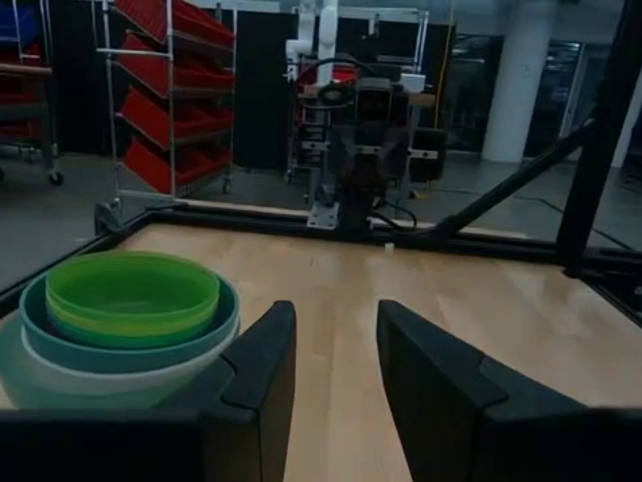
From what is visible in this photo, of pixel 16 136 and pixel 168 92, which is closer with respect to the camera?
pixel 168 92

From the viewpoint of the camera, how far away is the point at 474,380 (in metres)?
0.067

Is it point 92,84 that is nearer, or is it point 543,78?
point 92,84

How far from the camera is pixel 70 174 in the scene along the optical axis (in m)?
4.178

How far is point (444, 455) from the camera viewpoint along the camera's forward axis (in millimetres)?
71

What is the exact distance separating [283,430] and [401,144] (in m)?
0.501

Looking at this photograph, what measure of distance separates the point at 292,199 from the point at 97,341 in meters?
3.543

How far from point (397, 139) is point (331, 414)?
13.29 inches

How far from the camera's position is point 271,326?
0.287 feet

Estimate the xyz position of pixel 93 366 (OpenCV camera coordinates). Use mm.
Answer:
(-140, 77, 260)

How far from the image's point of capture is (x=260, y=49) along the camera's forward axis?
4.137 meters

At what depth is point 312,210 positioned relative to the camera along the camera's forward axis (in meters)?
0.857

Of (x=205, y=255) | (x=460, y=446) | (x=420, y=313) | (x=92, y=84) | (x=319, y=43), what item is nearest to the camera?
(x=460, y=446)

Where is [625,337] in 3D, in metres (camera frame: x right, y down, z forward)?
(0.364, 0.116, 0.533)

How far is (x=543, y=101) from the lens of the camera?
5295 mm

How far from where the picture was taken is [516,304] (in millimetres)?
592

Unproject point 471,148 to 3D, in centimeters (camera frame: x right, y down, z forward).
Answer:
(185.6, -113.9, 546.3)

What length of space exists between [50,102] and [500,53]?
15.584 feet

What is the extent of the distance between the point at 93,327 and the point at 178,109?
2.940 metres

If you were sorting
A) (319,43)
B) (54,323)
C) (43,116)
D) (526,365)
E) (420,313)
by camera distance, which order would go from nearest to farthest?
(54,323) < (526,365) < (420,313) < (319,43) < (43,116)

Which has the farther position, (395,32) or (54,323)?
(395,32)

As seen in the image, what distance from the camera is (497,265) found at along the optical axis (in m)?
0.730

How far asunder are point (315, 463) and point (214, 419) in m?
0.306
